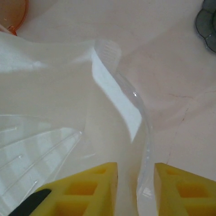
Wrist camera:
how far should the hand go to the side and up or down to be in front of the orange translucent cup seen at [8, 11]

Go 182 mm left and 83 mm up.

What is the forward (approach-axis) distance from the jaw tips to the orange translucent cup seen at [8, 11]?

215 mm ahead.

